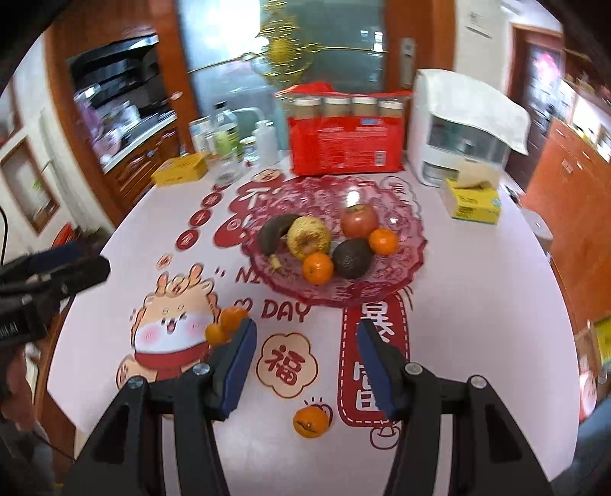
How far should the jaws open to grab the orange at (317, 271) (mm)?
42 millimetres.
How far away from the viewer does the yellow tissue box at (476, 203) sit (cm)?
39.4 centimetres.
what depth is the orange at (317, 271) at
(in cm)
31.1 centimetres.
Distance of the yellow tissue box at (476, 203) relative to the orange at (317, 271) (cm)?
38.7 centimetres.
